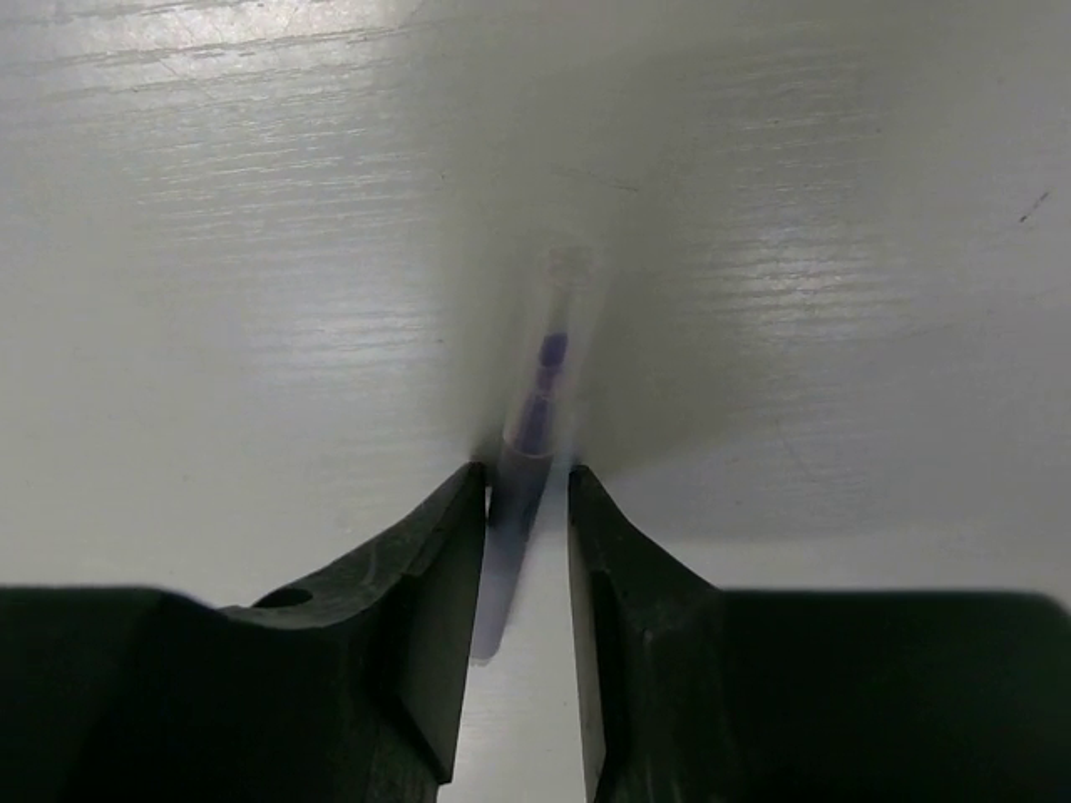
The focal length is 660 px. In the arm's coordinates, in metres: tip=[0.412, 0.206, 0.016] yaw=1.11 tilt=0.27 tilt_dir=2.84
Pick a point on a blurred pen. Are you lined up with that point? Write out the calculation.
Blurred pen: at (531, 417)
Going straight down, the gripper lands at: (524, 481)
Gap right in the image ≈ 0.003 m
Gap up in the image ≈ 0.019 m
Image right, in the arm's axes = (cos(yaw), sin(yaw)) = (cos(1.11), sin(1.11)) = (0.445, 0.896)
Image up, in the arm's axes = (-sin(yaw), cos(yaw)) = (-0.896, 0.445)
Move = gap right × image right + gap up × image up = 0.003 × (0.445, 0.896) + 0.019 × (-0.896, 0.445) = (-0.016, 0.011) m
Goal = tip + move = (0.412, 0.206) + (-0.016, 0.011) = (0.396, 0.217) m
Length of the move = √((-0.016)² + 0.011²) = 0.019 m
Lined up (within 0.02 m)? 0.019 < 0.02, so yes
